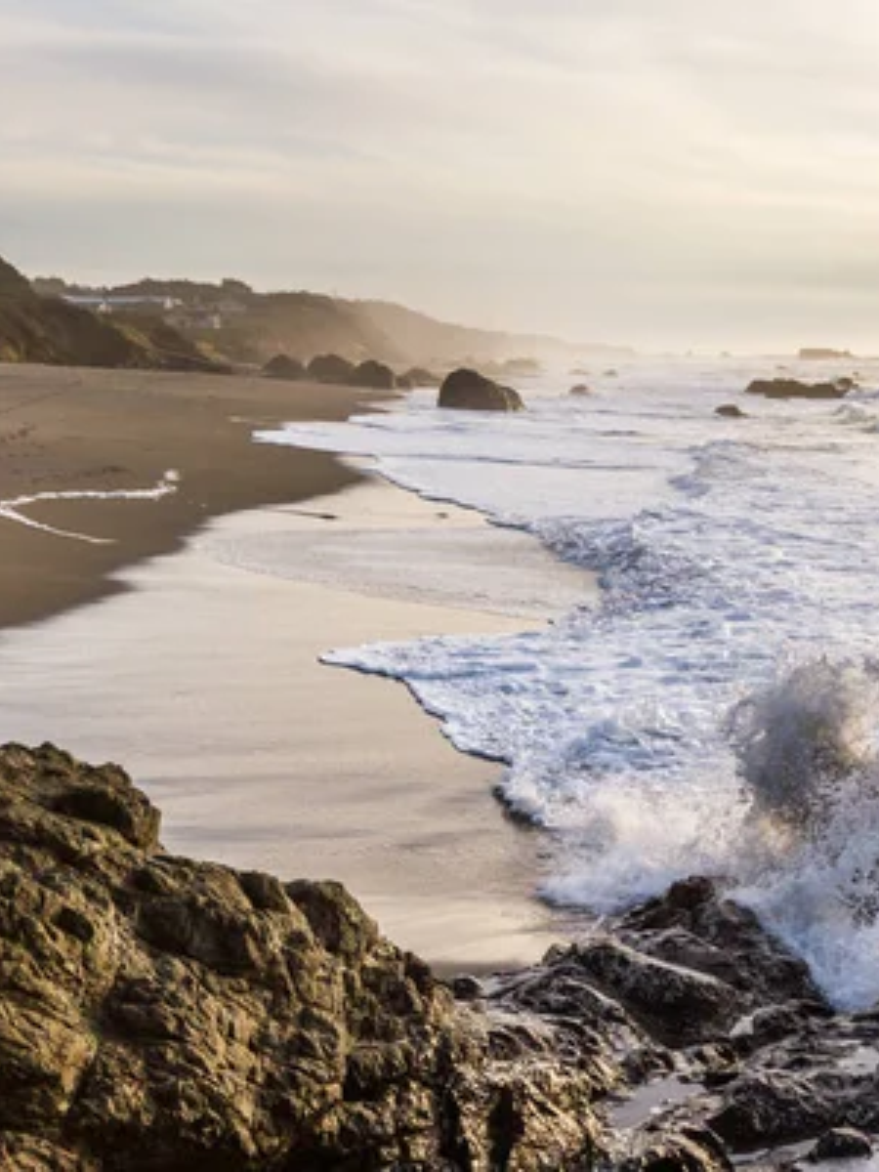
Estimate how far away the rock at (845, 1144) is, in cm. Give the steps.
Edge pixels: (812, 1150), (873, 1145)
Actual span: about 14.8 cm
Apparent span = sqrt((873 - 812)^2 + (1150 - 1145)^2) = 61 px
Focal length: about 1560 px
Depth = focal length * actual span / apparent span = 1560 * 14.8 / 61 = 378.5 cm
